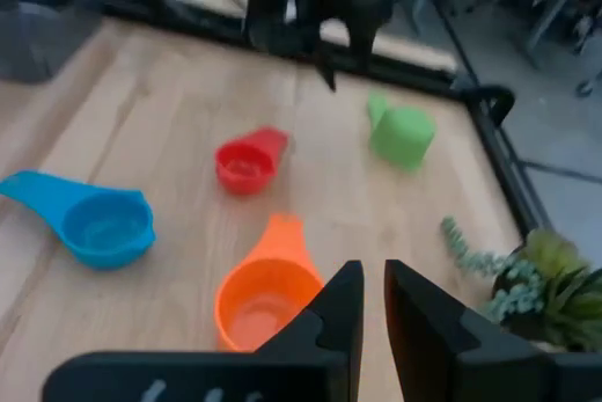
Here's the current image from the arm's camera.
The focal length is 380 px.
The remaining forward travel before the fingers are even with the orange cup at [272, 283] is 0.17 m.
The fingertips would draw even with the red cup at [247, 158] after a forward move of 0.29 m.
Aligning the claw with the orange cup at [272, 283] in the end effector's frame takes 0.06 m left and 0.11 m down.
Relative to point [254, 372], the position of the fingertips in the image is higher.
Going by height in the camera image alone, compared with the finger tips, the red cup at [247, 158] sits higher.
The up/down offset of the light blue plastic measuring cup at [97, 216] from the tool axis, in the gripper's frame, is 0.06 m down.
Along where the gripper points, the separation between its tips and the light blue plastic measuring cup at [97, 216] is 0.19 m.
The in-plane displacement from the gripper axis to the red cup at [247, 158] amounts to 0.10 m left and 0.03 m down.
